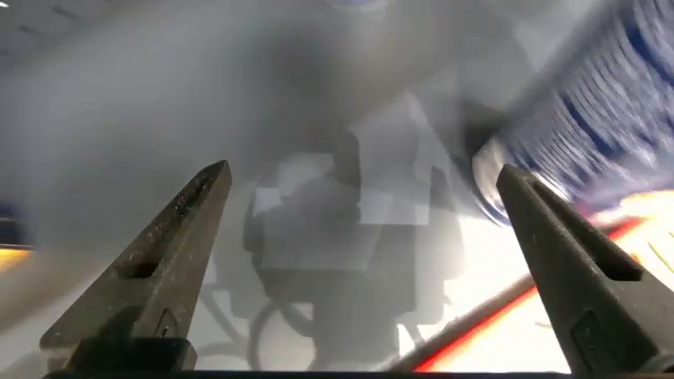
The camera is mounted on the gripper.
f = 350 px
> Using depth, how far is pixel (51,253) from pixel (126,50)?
Close to 13.2 cm.
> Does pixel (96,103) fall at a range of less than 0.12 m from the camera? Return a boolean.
False
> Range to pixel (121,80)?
21.2 cm, roughly.
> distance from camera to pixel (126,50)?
Pixel (126,50) sits about 21.7 cm away.
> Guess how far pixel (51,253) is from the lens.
Somewhere near 20.0 cm.
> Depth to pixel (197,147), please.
Its depth is about 20.3 cm.
